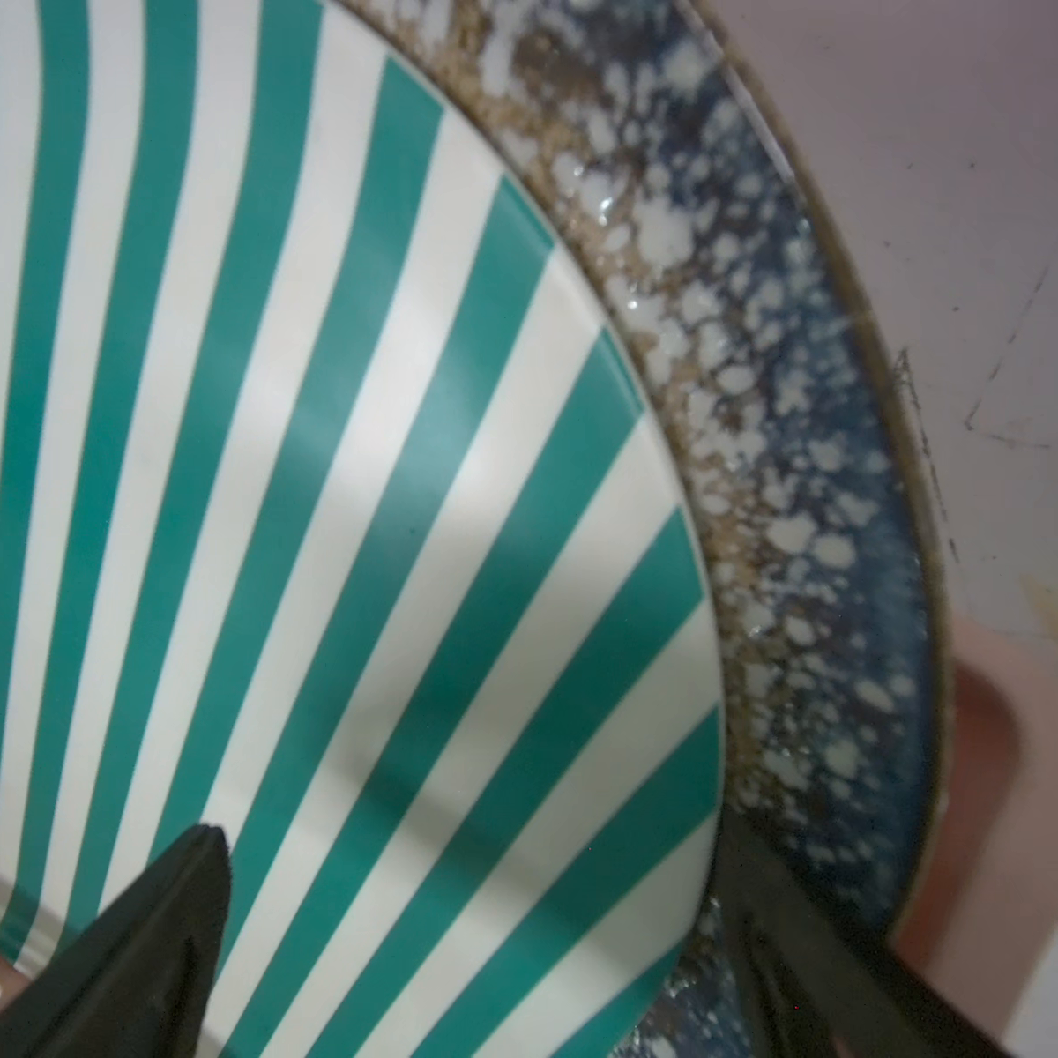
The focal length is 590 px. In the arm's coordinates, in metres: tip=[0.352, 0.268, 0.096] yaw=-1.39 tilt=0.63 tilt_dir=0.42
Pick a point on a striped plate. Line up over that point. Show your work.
Striped plate: pixel (183, 453)
Spot straight below the gripper: (479, 820)
Gap right in the image: about -0.047 m
Gap up in the image: about 0.061 m
Image right, in the arm's axes = (cos(yaw), sin(yaw)) = (cos(-1.39), sin(-1.39)) = (0.180, -0.984)
Image up, in the arm's axes = (-sin(yaw), cos(yaw)) = (0.984, 0.180)
Move = gap right * image right + gap up * image up = -0.047 * (0.180, -0.984) + 0.061 * (0.984, 0.180) = (0.052, 0.057) m
Target = tip + move = (0.352, 0.268) + (0.052, 0.057) = (0.404, 0.325) m
Length of the move = sqrt(0.052^2 + 0.057^2) = 0.077 m
Lined up to begin with (within 0.02 m)? 0.077 >= 0.02, so no
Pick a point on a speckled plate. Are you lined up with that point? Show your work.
Speckled plate: pixel (607, 93)
Spot straight below the gripper: (479, 820)
Gap right in the image: about 0.022 m
Gap up in the image: about 0.087 m
Image right, in the arm's axes = (cos(yaw), sin(yaw)) = (cos(-1.39), sin(-1.39)) = (0.180, -0.984)
Image up, in the arm's axes = (-sin(yaw), cos(yaw)) = (0.984, 0.180)
Move = gap right * image right + gap up * image up = 0.022 * (0.180, -0.984) + 0.087 * (0.984, 0.180) = (0.090, -0.006) m
Target = tip + move = (0.352, 0.268) + (0.090, -0.006) = (0.442, 0.262) m
Length of the move = sqrt(0.090^2 + (-0.006)^2) = 0.090 m
Lined up (within 0.02 m)? 0.090 >= 0.02, so no
